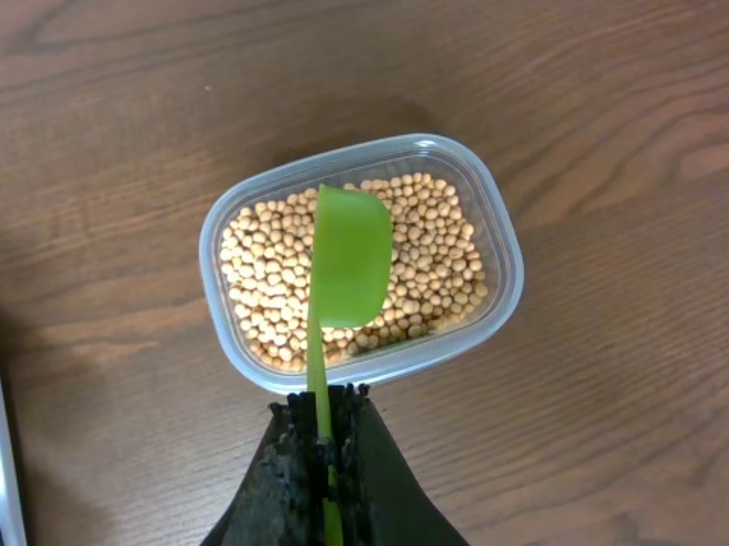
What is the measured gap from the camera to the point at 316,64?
0.354 meters

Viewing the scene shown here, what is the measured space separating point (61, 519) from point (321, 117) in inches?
12.25

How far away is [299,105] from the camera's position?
34.7 centimetres

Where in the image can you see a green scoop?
(350,258)

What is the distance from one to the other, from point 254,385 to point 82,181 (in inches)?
7.32

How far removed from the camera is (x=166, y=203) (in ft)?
1.067

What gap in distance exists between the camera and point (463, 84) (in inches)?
14.17

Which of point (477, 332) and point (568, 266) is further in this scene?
point (568, 266)

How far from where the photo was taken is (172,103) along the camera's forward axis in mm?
339

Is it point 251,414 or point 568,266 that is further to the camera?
point 568,266

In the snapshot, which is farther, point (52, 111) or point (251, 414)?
point (52, 111)

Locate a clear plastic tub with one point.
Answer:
[506,281]

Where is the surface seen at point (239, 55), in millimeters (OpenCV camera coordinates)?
(-92, -159, 350)

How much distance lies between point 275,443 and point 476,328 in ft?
0.613

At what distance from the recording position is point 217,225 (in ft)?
0.830

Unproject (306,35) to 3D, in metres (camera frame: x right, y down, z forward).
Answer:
(-0.043, -0.175, 0.357)

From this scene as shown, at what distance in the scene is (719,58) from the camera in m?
0.380

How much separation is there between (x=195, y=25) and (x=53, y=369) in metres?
0.264

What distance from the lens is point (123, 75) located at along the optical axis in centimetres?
34.0
